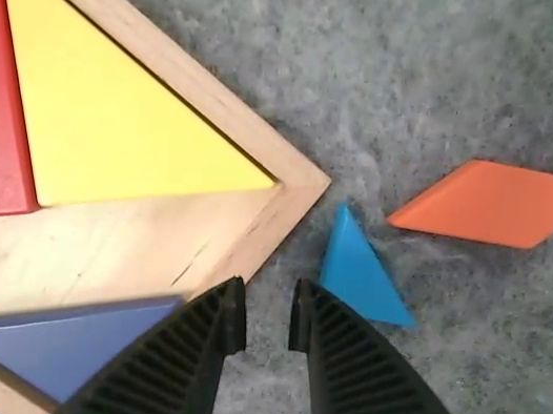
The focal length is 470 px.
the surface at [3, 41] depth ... 5.1 inches
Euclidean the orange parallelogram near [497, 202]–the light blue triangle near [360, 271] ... 1.9 inches
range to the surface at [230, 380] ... 6.2 inches
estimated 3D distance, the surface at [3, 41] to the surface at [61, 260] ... 2.5 inches
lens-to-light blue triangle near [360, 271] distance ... 5.9 inches
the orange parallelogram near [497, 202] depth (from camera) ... 5.9 inches
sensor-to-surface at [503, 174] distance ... 5.8 inches
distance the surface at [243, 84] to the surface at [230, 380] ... 3.8 inches
